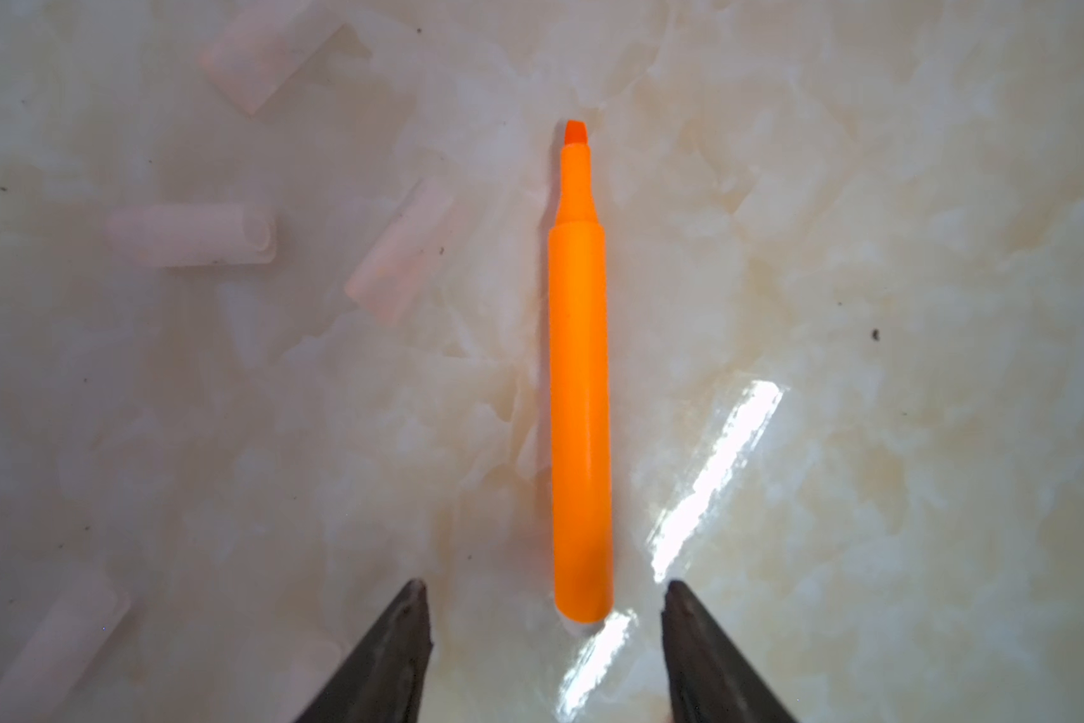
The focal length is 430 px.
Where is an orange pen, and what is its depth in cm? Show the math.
Position in the image: (579, 377)
Edges: (550, 372), (608, 371)
Size in the image = √((608 − 550)² + (372 − 371)²) = 58 px
Actual size ≈ 1.5 cm
Depth = focal length × actual size ÷ size in the image = 430 × 1.5 ÷ 58 = 11.1 cm
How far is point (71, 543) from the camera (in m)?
0.125
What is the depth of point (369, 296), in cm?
12.2
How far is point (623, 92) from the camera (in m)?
0.119
